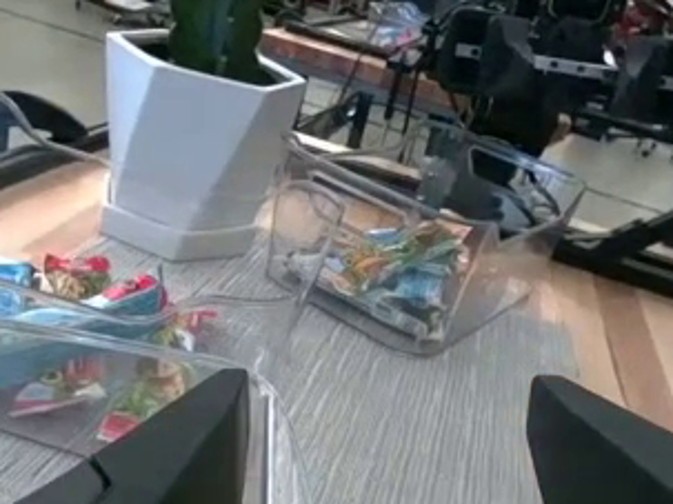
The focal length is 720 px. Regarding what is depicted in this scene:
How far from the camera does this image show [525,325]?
23.10 inches

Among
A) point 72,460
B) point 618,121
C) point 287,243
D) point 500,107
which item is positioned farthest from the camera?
point 500,107

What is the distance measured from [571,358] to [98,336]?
0.363m

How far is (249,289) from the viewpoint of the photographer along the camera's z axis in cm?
52.8

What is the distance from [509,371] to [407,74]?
4.598 ft

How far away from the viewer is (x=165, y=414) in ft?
0.288

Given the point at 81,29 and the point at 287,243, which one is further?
the point at 81,29

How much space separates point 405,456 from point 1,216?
352 millimetres

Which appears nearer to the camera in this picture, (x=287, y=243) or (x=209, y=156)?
(x=209, y=156)

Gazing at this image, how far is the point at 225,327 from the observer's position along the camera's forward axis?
0.470 meters

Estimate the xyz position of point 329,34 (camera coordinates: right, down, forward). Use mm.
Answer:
(-19, -612, 2063)

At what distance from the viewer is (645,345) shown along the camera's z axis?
0.608m

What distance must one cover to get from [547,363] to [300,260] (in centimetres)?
20.3

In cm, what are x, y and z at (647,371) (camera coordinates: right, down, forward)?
(24.5, 9.5, 56.1)

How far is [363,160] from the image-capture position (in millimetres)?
856

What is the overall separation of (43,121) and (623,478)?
67.7 centimetres

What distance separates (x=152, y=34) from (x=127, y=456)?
511 mm

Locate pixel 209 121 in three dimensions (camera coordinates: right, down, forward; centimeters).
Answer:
(-8.6, -8.8, 49.4)

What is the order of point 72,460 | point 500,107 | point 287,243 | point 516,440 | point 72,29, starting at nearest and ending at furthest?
point 72,460 → point 516,440 → point 287,243 → point 500,107 → point 72,29

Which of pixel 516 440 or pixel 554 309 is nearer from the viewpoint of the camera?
pixel 516 440

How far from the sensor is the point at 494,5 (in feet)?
1.899

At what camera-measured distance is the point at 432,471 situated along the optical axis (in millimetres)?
383

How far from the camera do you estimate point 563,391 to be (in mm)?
96
